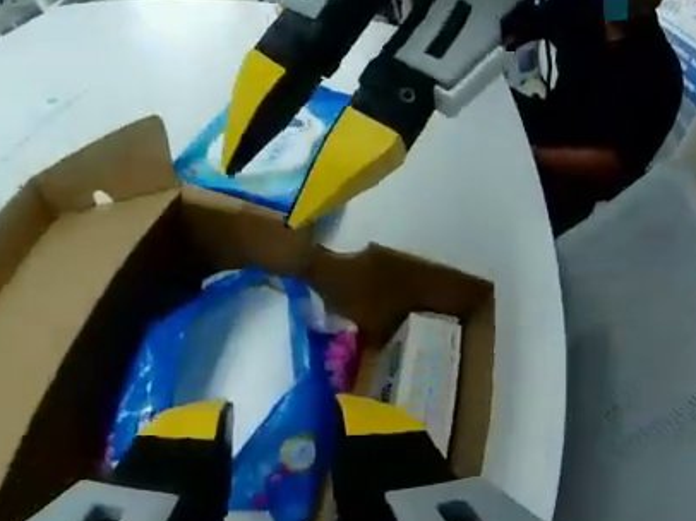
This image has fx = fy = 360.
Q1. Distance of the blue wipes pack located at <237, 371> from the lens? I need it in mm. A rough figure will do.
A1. 151

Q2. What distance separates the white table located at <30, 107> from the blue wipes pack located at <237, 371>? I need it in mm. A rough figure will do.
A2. 462

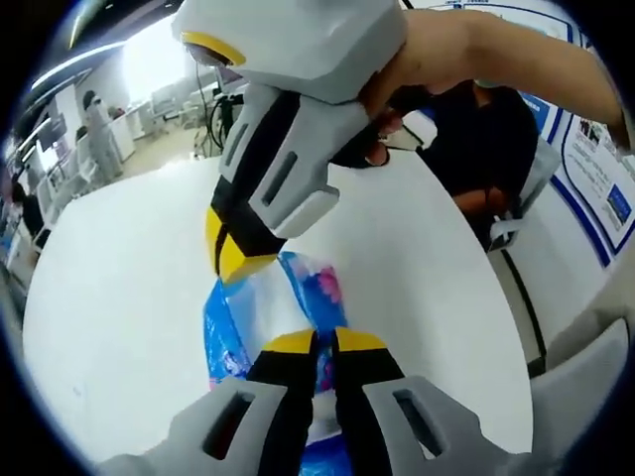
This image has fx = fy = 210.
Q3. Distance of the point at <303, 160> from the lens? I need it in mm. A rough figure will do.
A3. 77

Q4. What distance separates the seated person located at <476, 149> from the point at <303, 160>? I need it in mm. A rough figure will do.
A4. 691

